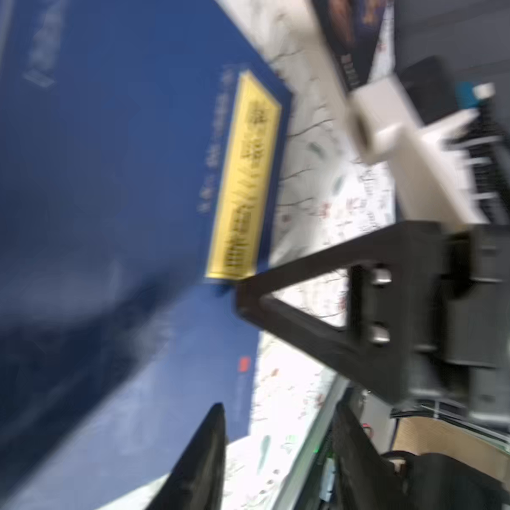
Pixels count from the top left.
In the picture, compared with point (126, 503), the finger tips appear higher.
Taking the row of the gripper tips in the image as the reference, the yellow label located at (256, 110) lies above it.
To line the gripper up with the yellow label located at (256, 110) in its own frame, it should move 1.1 centimetres left and 8.3 centimetres up.
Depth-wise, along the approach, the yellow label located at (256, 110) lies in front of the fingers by 10.9 centimetres.
